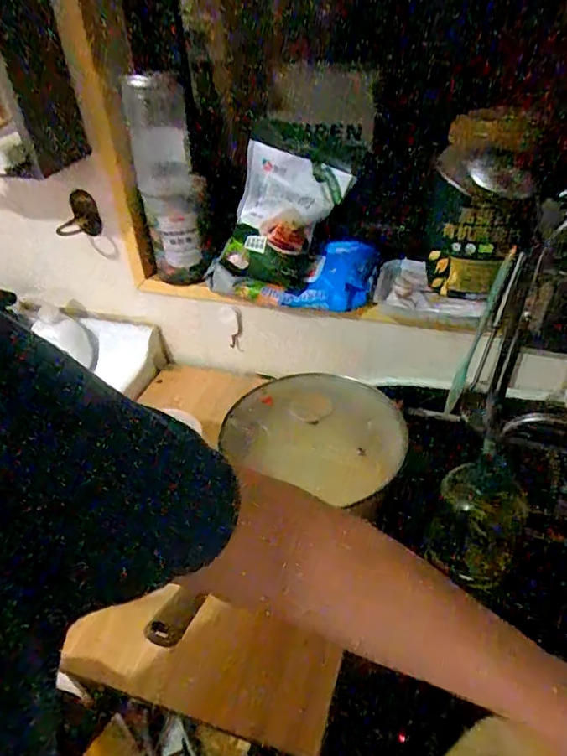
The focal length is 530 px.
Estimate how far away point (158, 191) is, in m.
0.75
